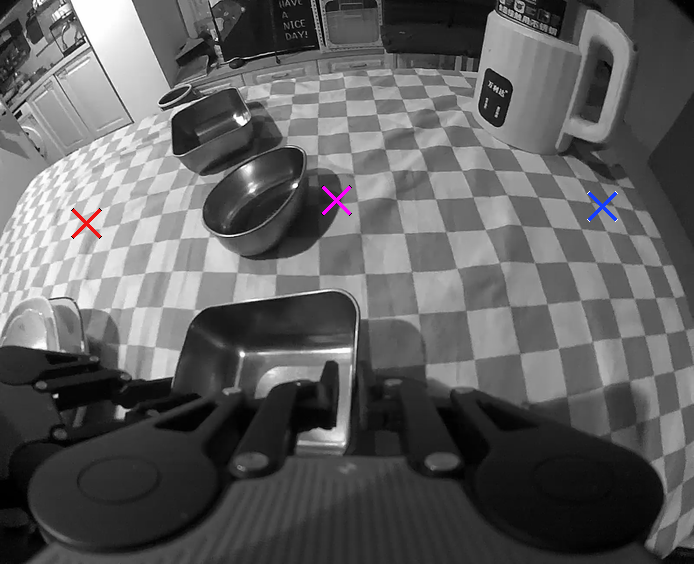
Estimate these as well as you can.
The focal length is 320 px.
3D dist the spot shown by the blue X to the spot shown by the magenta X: 309 millimetres.
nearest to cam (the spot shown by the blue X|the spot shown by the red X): The spot shown by the blue X.
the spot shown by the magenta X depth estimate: 308 millimetres.
